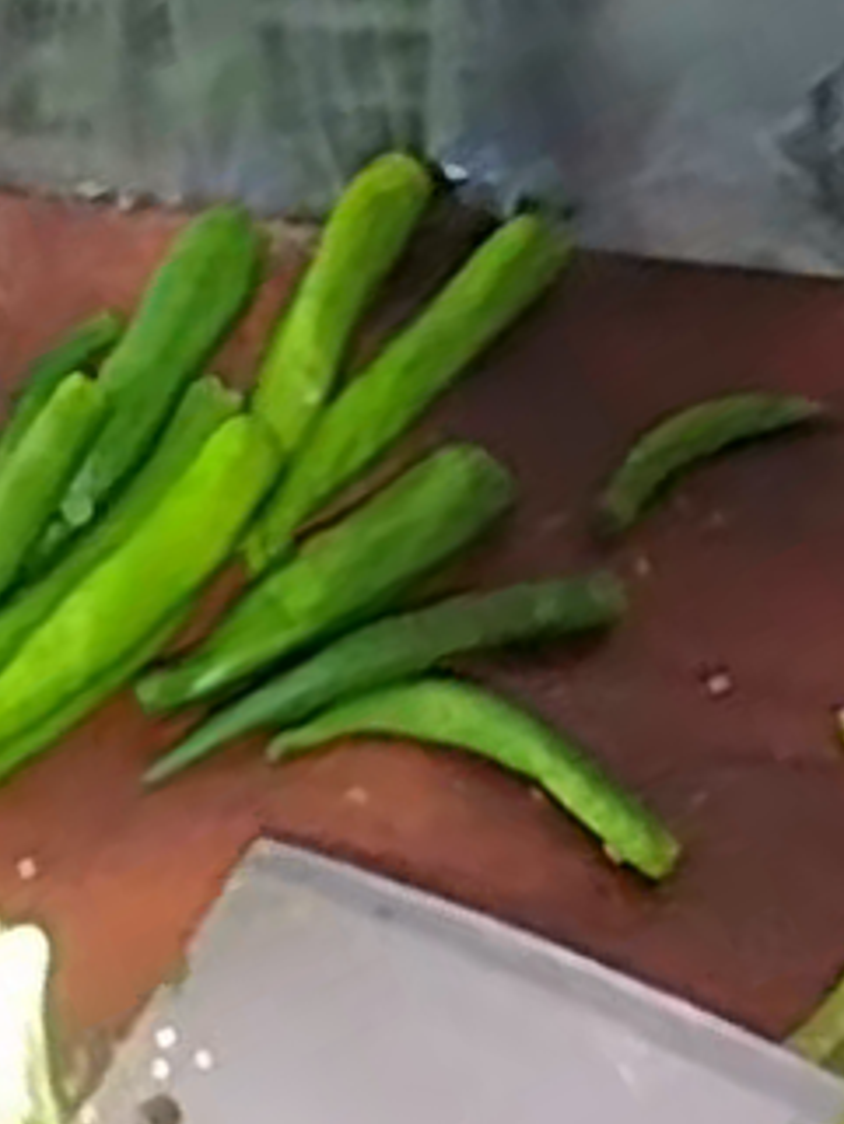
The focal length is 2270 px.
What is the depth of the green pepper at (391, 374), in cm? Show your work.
Opposite edges: (558, 222), (243, 555)
True size ≈ 12.3 cm
Size in the image = √((558 - 243)² + (555 - 222)²) = 458 px
Depth = focal length · true size / size in the image = 2270 · 12.3 / 458 = 61.0 cm
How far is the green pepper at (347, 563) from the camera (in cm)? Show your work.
Opposite edges: (146, 712), (501, 462)
True size ≈ 11.0 cm
Size in the image = √((501 - 146)² + (712 - 462)²) = 434 px
Depth = focal length · true size / size in the image = 2270 · 11.0 / 434 = 57.5 cm
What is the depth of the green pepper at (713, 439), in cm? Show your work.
Opposite edges: (600, 522), (816, 402)
True size ≈ 6.6 cm
Size in the image = √((816 - 600)² + (522 - 402)²) = 247 px
Depth = focal length · true size / size in the image = 2270 · 6.6 / 247 = 60.7 cm
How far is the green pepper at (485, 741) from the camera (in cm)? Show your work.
Opposite edges: (281, 733), (681, 862)
True size ≈ 10.4 cm
Size in the image = √((681 - 281)² + (862 - 733)²) = 420 px
Depth = focal length · true size / size in the image = 2270 · 10.4 / 420 = 56.2 cm
